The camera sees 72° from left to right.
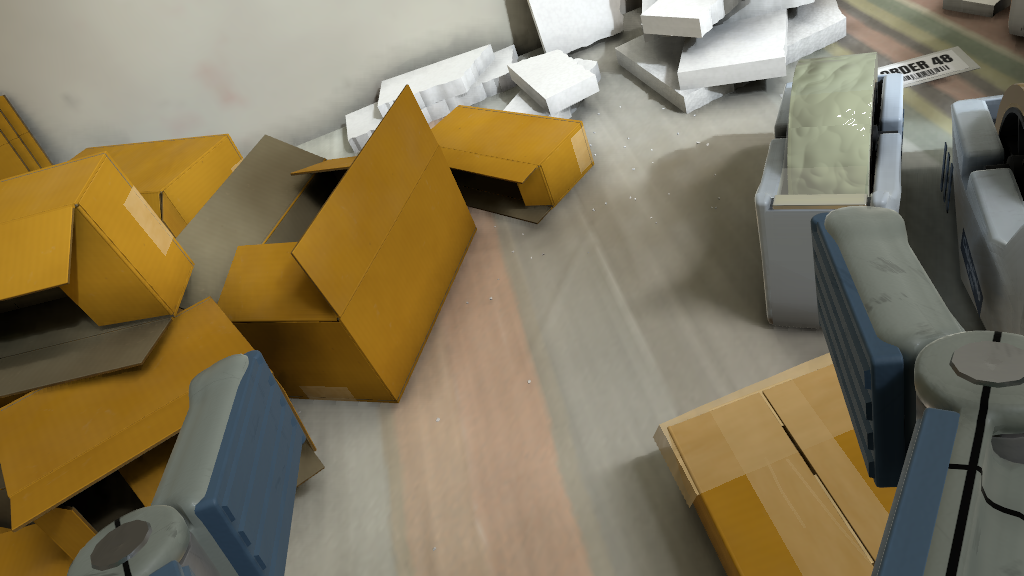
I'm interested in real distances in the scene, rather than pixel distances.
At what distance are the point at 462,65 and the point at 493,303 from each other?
1.314 ft

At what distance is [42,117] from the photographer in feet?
2.898

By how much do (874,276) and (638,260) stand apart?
1.605ft

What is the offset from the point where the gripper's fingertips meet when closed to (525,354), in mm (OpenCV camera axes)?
(6, 40, 422)

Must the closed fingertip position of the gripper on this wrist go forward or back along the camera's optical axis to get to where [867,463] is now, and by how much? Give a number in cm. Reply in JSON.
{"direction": "back", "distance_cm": 3.2}

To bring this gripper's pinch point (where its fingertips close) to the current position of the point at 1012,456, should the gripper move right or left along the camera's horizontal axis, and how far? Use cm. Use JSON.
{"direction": "right", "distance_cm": 4.9}

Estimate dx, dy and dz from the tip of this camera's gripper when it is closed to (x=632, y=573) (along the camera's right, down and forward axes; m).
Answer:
(0.064, 0.151, 0.274)

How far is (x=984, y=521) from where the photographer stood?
6.8 cm

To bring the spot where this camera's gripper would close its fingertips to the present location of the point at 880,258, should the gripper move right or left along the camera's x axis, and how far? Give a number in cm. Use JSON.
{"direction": "right", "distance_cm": 4.9}

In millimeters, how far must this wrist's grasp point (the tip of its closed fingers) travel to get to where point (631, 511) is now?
333

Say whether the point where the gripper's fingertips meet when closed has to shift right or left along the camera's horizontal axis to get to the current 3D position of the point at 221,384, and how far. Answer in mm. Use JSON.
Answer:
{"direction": "left", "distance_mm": 55}

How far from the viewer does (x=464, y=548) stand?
1.461ft

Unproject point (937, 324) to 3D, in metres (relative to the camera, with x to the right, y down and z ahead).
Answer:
(0.053, 0.005, 0.087)

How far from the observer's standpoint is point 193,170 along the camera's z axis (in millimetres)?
732

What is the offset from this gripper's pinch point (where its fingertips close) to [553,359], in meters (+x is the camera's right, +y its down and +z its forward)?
(0.027, 0.043, 0.409)

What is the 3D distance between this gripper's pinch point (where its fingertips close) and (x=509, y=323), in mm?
453

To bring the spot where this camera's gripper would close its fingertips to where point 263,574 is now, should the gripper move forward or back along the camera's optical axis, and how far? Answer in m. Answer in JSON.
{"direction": "back", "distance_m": 0.023}

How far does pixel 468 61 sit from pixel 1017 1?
0.562 metres

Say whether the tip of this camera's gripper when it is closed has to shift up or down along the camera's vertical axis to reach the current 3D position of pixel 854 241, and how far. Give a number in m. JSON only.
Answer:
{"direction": "up", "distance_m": 0.019}

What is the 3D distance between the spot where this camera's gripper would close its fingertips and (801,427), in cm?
28.5
